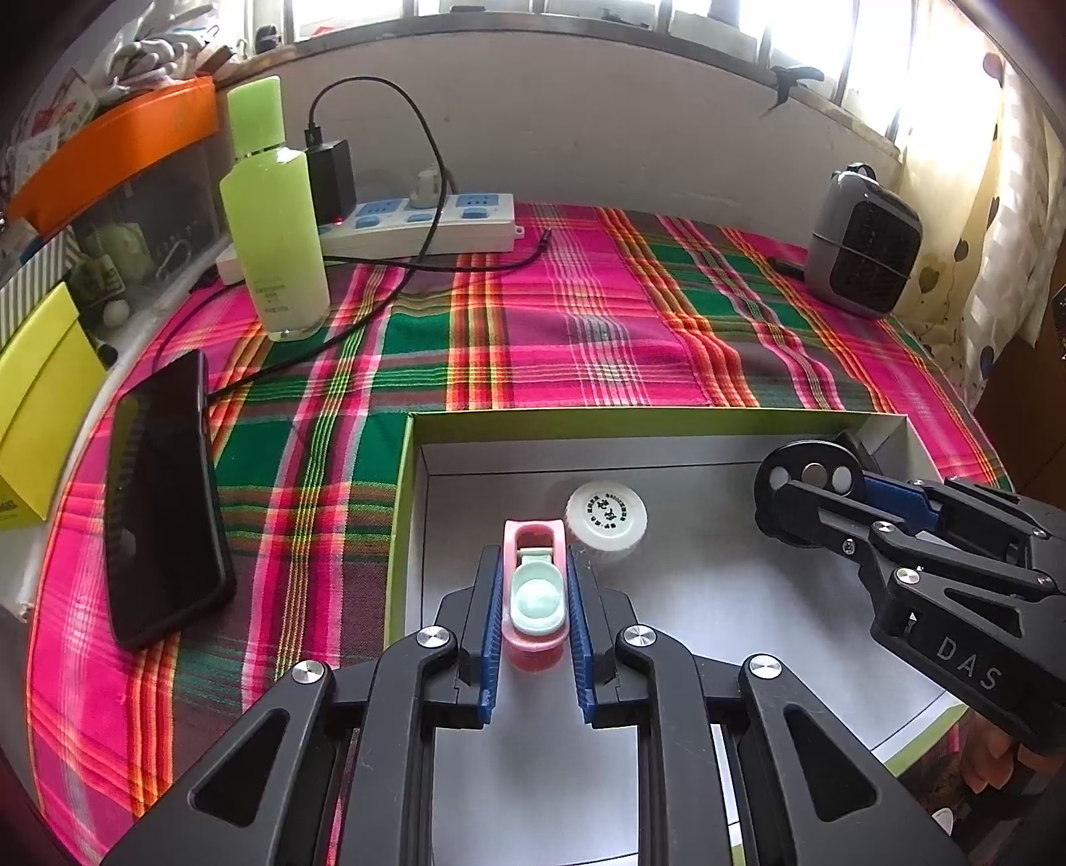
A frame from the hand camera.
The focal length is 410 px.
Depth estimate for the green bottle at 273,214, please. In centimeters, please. 14.9cm.
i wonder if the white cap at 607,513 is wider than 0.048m No.
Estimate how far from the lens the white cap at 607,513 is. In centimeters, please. 12.8cm.
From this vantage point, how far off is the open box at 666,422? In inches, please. 5.5in.
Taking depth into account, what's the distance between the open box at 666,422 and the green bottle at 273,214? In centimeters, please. 20.7cm.
